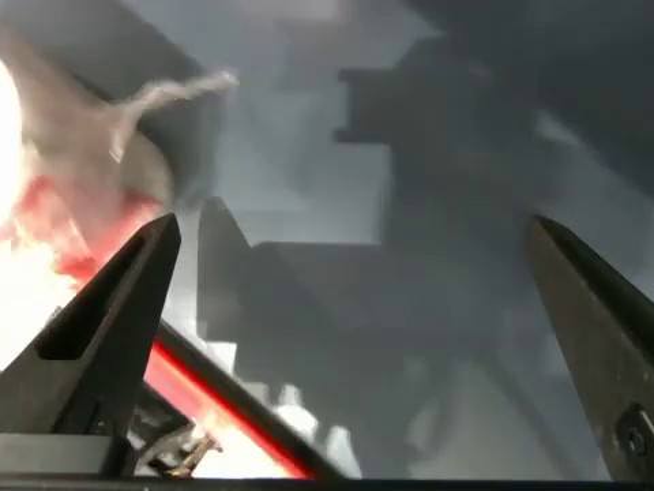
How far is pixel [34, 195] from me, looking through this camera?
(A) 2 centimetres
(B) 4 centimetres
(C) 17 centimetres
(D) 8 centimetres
D
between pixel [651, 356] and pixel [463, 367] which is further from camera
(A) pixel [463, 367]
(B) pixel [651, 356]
A
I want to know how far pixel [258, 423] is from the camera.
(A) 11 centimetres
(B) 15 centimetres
B
